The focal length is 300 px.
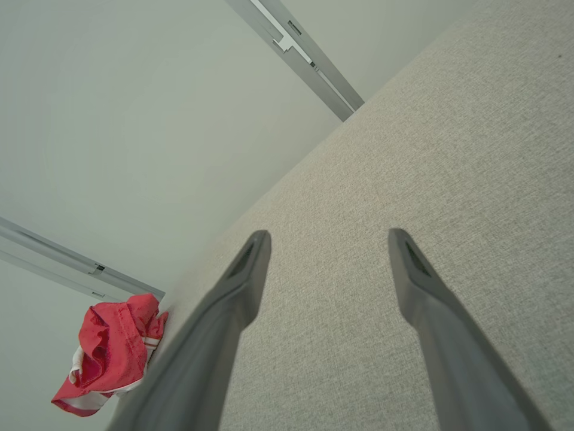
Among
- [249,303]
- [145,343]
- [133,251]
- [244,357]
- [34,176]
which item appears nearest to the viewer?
[249,303]

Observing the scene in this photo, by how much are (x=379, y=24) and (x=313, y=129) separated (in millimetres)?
285

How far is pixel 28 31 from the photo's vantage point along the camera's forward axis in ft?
2.242

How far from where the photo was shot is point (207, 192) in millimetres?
929

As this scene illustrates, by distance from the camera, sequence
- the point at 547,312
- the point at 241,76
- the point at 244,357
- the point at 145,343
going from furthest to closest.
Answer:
the point at 241,76 → the point at 145,343 → the point at 244,357 → the point at 547,312

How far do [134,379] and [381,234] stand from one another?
1.481 ft

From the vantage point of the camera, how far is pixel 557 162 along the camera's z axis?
0.161 m

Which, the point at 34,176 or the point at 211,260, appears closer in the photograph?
the point at 211,260

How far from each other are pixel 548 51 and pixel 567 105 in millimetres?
71

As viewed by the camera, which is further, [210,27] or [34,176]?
[34,176]

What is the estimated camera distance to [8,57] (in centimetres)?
71.6

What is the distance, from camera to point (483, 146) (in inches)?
8.19

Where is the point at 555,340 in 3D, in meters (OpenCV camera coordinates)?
(0.131, 0.061, 0.127)

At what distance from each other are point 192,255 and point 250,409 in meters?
0.885

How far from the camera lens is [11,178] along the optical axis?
92.3 cm

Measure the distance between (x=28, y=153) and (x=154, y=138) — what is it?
371 mm

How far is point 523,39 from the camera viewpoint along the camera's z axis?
0.775 ft

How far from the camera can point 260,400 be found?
0.259m

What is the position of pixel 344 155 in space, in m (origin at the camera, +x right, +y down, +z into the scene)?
(0.074, -0.077, 0.374)

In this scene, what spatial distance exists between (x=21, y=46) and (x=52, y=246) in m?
0.657

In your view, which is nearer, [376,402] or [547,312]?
[547,312]

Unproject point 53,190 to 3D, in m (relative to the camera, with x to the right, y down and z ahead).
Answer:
(-0.702, -0.077, 0.944)

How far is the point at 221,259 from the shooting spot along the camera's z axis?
511mm
